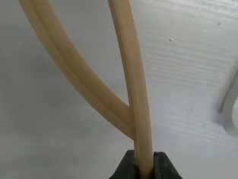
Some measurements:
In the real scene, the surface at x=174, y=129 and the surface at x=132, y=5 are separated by 12 cm, point to point.
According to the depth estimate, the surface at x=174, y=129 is 28 cm from the camera.
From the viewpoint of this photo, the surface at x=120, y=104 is 12 cm away.
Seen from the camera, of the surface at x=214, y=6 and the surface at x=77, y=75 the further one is the surface at x=214, y=6.
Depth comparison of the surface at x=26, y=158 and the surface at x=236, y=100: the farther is the surface at x=26, y=158.
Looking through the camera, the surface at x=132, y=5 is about 24 cm away.
